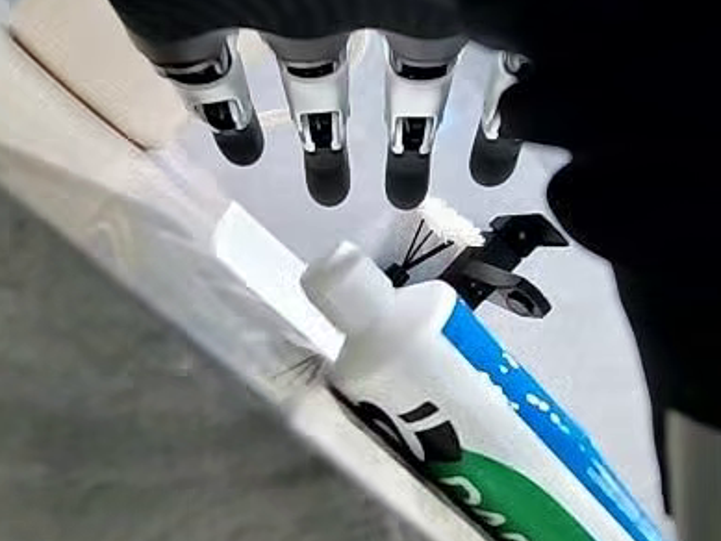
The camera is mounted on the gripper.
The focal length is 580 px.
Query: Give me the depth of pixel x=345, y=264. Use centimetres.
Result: 15.3 cm.
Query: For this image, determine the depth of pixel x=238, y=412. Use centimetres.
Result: 12.1 cm.
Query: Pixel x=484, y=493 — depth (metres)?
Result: 0.157 m.
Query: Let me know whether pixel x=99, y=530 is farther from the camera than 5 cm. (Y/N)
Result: Y.
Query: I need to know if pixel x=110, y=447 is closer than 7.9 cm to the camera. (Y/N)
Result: N.
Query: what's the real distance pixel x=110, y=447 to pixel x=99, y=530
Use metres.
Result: 0.017 m.
